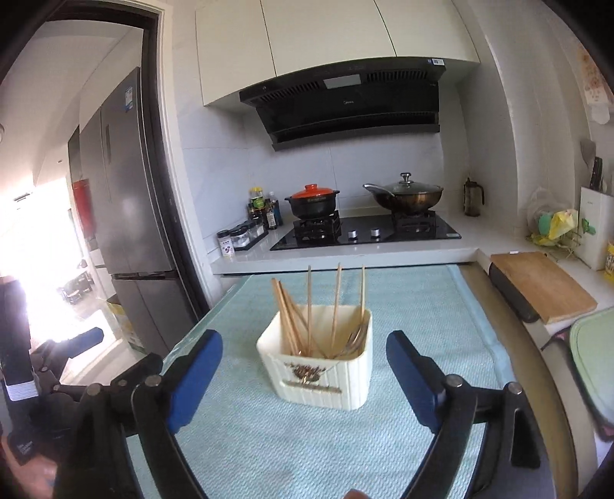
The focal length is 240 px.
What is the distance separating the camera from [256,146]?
1248 mm

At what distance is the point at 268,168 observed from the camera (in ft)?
4.225

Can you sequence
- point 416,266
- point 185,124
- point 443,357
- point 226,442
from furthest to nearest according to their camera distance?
point 185,124 > point 416,266 > point 443,357 > point 226,442

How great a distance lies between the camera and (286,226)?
1.287 meters

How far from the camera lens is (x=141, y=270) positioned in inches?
41.32

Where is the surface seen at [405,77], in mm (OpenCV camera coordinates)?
(435, -809, 697)

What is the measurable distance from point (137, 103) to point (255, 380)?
115.8 centimetres

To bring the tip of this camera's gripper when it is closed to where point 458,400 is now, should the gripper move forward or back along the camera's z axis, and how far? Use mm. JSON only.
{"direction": "back", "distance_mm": 66}

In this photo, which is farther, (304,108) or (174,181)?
(304,108)

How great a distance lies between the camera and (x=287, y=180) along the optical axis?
1.295 meters

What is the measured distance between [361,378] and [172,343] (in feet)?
4.375

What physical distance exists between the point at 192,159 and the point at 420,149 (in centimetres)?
110.5

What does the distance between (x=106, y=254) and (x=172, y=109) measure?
3.492 ft

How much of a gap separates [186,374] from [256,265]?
808 millimetres

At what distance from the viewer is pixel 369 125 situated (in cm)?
97.4

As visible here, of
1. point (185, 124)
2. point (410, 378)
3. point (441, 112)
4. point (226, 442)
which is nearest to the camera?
point (410, 378)

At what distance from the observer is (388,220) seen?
3.508 feet

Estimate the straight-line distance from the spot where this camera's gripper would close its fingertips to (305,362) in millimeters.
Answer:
190

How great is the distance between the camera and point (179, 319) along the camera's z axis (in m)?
1.092

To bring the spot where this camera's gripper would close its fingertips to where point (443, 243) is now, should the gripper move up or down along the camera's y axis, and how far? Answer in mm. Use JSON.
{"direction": "up", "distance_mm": 114}

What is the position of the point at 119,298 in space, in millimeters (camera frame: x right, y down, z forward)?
(-1320, 234, 1301)

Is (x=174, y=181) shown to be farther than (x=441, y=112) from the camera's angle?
No

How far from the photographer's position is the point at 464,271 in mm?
623

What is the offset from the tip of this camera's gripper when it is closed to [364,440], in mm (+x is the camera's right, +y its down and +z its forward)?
(86, 215, 133)

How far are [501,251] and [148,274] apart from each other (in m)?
1.520

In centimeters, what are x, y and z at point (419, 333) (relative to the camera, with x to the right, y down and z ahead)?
(25.0, 14.5, 45.0)

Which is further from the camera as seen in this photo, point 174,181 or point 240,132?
point 240,132
